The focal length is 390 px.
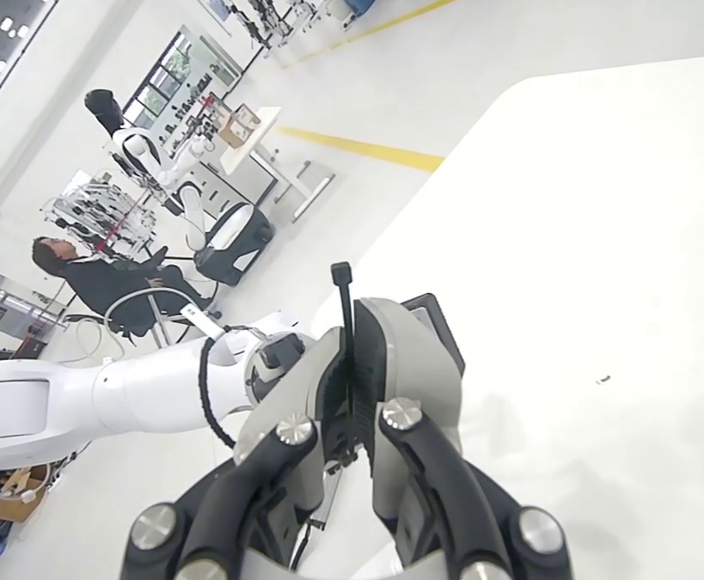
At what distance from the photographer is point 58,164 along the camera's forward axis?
5408 mm

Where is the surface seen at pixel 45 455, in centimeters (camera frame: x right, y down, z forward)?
(-33.5, 18.3, 40.3)

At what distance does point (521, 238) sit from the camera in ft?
1.662

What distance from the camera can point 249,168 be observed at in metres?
3.699

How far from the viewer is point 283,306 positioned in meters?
2.370

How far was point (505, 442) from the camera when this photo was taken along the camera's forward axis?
0.368 m

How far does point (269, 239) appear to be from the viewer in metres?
3.042

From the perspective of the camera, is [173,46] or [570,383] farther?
[173,46]

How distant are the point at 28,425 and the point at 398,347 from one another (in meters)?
0.477

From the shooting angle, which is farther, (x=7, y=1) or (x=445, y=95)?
(x=7, y=1)

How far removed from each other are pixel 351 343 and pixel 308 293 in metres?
2.141

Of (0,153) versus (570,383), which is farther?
(0,153)

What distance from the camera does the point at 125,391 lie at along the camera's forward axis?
1.273ft

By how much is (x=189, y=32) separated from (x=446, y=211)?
6.227m

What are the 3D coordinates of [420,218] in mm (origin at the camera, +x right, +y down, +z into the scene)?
(120, -121, 685)

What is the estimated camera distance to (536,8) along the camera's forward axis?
2217 mm

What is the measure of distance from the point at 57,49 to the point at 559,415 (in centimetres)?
702.5
